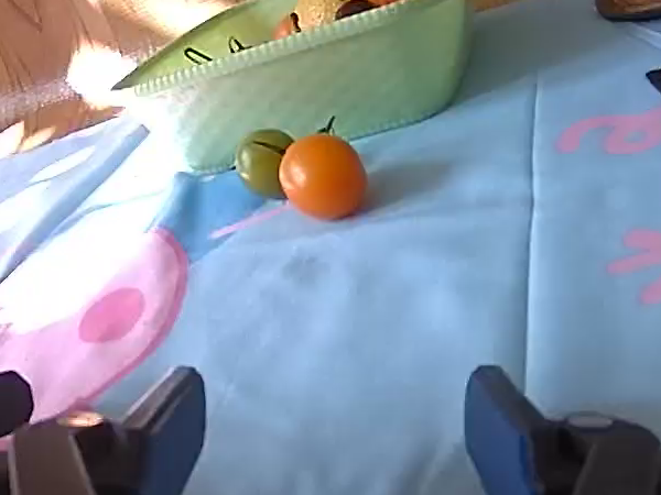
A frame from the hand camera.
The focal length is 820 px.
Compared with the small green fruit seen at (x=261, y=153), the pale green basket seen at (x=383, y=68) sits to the right in the photo.
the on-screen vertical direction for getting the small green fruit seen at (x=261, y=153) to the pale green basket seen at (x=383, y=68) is up
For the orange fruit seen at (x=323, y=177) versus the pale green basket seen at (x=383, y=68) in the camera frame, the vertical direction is down.
